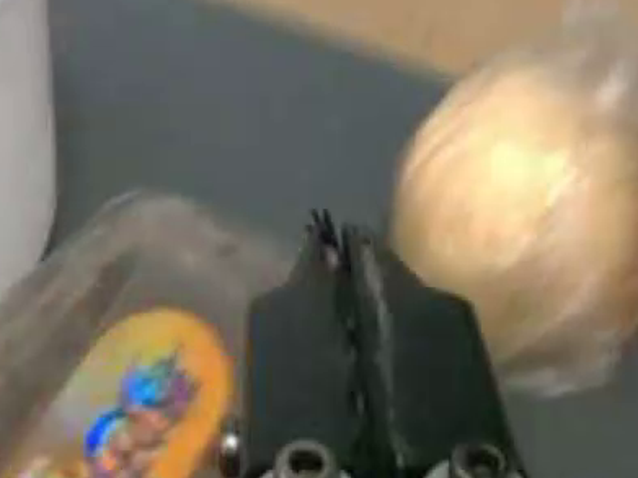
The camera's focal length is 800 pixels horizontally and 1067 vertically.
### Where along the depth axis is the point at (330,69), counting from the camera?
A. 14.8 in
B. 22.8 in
A

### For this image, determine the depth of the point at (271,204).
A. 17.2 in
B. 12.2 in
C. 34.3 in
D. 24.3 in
B

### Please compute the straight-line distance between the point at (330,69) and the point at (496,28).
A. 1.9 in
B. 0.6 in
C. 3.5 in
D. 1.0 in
C

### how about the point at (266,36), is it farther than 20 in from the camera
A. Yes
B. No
B

